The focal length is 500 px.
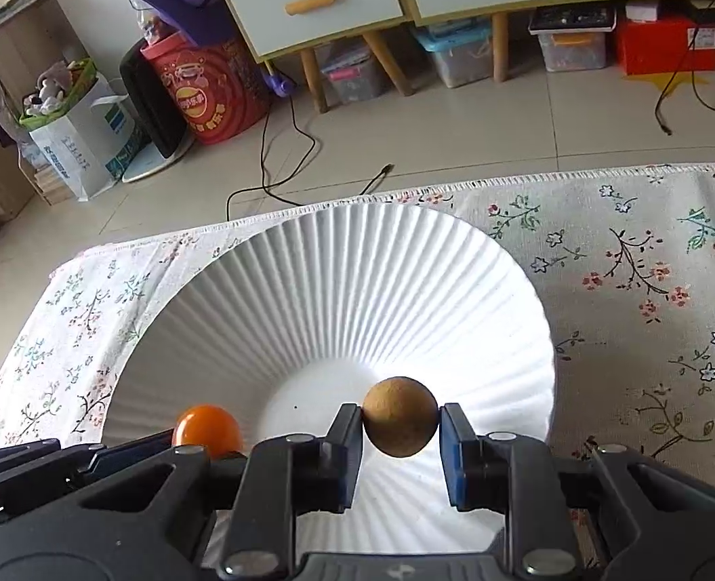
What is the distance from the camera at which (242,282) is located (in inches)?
10.46

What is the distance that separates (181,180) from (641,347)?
4.125ft

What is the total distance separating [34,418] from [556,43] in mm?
1082

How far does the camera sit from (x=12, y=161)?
1.735 metres

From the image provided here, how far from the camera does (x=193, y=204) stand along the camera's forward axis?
3.778 ft

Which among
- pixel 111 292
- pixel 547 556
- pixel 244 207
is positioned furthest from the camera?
pixel 244 207

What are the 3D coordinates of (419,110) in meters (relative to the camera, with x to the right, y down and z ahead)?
(0.131, -0.393, 1.049)

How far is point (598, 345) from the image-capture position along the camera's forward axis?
0.672 ft

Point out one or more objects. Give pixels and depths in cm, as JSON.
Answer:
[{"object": "matte brown round fruit", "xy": [399, 416], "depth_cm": 13.0}]

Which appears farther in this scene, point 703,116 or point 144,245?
point 703,116

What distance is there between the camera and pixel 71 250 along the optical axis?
1305 millimetres

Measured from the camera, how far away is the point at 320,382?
238mm

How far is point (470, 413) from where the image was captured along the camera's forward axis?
0.179 m

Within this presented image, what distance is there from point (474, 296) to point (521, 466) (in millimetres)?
128

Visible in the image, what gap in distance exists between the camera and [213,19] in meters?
1.069

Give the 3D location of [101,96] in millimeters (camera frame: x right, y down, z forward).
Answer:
(-803, -596, 1339)

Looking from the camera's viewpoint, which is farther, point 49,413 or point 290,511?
point 49,413

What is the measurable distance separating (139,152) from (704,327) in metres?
1.651
